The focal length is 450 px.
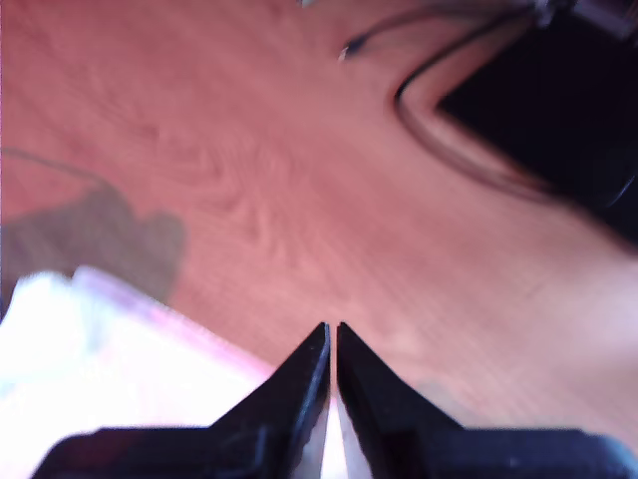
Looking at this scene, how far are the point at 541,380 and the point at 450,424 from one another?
0.693 feet

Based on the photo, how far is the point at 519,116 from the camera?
338 millimetres

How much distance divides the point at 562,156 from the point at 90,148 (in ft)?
1.125

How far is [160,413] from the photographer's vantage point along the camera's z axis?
25.0 cm

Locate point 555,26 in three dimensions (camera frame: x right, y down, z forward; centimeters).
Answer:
(19.3, -18.1, 38.0)

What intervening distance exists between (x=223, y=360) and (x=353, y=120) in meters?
0.201

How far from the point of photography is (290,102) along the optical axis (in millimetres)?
356

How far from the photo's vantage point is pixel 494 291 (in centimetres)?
28.4

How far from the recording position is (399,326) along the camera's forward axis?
0.896 ft

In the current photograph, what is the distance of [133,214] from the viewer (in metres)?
0.310

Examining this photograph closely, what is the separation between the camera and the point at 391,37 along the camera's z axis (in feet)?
1.277

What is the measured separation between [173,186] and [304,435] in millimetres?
270

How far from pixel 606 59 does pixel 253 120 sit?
0.285 meters

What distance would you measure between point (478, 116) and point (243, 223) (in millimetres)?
193

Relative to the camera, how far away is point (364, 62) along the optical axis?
37.6 cm

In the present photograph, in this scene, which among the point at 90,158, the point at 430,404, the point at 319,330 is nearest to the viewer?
the point at 430,404

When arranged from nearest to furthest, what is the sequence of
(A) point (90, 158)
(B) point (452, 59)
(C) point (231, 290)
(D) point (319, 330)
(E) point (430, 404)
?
(E) point (430, 404)
(D) point (319, 330)
(C) point (231, 290)
(A) point (90, 158)
(B) point (452, 59)

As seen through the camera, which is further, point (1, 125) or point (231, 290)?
point (1, 125)

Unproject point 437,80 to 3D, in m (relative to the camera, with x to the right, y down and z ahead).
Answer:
(0.090, -0.131, 0.367)

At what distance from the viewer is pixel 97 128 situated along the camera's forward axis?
1.128 ft

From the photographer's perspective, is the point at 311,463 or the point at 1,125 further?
the point at 1,125

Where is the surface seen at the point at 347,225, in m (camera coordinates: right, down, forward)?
(0.015, -0.012, 0.306)

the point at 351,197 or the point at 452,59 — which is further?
the point at 452,59
